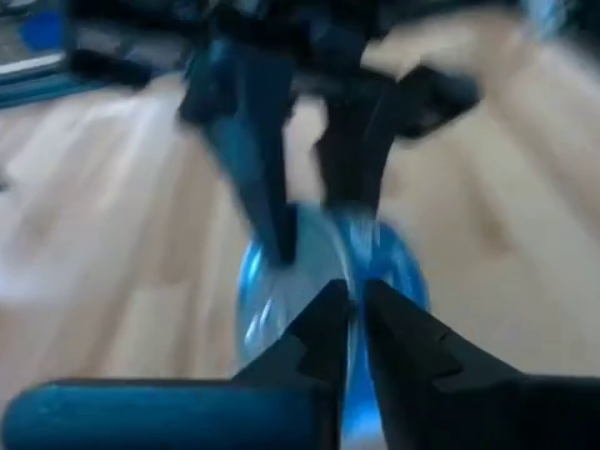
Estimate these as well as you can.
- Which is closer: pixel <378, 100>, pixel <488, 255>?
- Pixel <378, 100>.
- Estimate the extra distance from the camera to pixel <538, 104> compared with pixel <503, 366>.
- Approximately 24.9 cm.
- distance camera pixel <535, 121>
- Approximately 29.3 cm.
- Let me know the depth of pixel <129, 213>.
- Approximately 31.3 cm.
